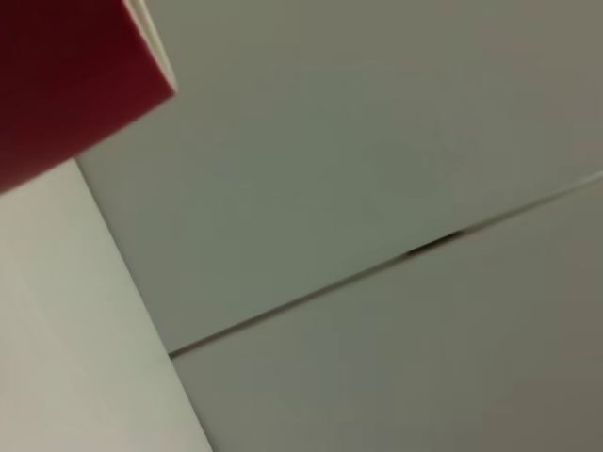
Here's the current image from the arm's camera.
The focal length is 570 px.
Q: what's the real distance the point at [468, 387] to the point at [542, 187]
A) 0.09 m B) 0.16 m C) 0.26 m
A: B) 0.16 m
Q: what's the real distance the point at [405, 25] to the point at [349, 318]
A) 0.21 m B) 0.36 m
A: A) 0.21 m
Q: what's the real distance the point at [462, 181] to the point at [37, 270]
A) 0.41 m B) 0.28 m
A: B) 0.28 m
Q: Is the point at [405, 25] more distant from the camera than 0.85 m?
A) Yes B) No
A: B) No
